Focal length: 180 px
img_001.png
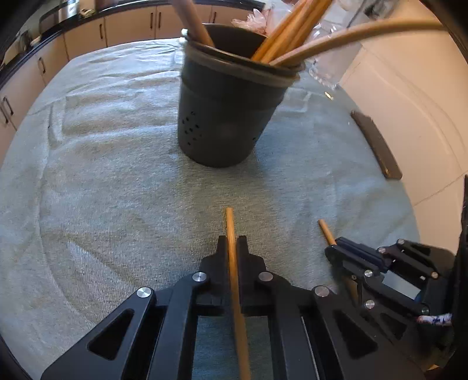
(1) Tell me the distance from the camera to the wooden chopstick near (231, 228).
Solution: ~12.9 cm
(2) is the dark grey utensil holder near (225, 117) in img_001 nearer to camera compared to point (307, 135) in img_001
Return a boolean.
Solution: true
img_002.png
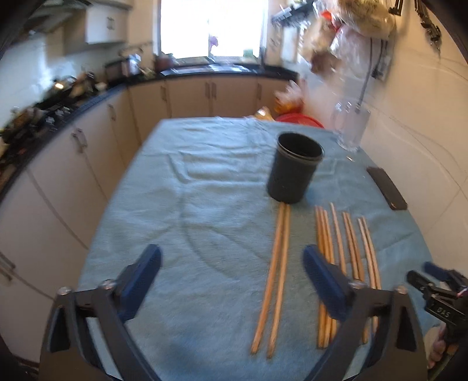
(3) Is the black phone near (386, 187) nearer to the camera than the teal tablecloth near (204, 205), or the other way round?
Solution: the teal tablecloth
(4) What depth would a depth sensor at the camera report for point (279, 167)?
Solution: ~27.3 cm
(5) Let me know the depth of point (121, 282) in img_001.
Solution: ~9.8 cm
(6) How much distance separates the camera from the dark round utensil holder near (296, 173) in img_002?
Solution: ~26.1 cm
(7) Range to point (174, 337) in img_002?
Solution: ~14.7 cm
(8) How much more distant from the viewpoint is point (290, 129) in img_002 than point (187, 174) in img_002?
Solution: ~19.0 cm
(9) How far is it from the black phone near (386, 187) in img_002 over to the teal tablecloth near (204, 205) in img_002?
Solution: ~46.5 cm
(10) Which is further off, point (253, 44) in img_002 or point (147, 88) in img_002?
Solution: point (253, 44) in img_002
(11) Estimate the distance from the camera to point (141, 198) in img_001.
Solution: ~12.7 cm
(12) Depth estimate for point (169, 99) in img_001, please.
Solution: ~18.1 cm
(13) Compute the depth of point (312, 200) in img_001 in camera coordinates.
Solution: ~16.5 cm
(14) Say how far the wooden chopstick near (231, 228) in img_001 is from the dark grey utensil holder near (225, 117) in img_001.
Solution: ~7.7 cm
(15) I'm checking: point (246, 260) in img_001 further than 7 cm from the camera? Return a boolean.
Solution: true
